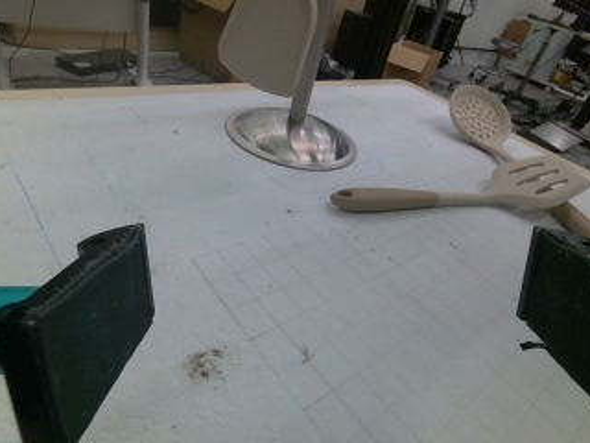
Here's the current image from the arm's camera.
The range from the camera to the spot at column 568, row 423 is 23 cm.
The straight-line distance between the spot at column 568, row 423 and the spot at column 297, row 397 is 16 cm.
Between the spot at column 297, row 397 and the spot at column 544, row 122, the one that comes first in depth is the spot at column 297, row 397.
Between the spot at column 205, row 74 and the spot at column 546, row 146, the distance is 237 cm.
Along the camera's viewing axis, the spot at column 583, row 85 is 347 cm out.
